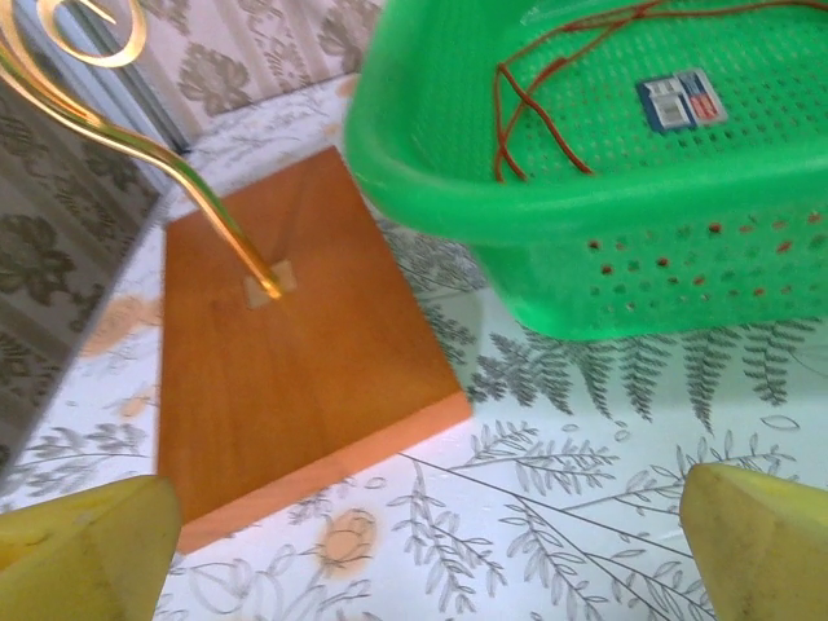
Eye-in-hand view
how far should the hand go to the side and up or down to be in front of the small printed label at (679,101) Right by 5.3 inches, up by 2.2 inches
